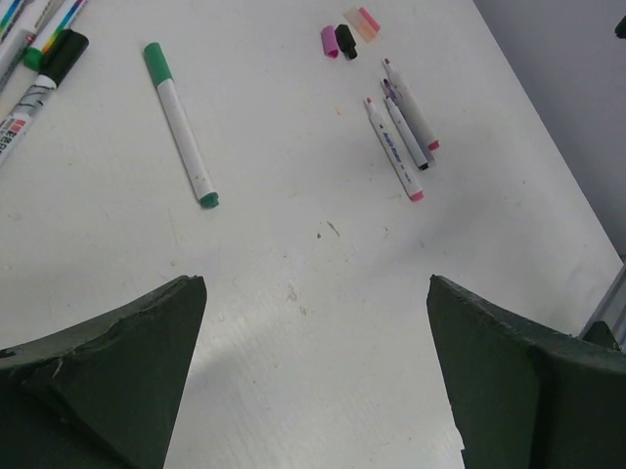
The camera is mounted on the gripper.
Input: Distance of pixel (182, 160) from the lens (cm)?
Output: 25.4 cm
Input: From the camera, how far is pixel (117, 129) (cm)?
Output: 23.8 cm
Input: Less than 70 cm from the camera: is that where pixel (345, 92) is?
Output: yes
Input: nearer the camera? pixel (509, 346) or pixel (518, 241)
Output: pixel (509, 346)
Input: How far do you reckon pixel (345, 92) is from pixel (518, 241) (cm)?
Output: 26.3 cm
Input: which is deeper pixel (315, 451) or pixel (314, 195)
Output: pixel (314, 195)
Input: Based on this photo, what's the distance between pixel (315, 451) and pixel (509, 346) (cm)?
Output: 19.1 cm
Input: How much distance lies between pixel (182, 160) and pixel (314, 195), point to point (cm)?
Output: 10.2 cm
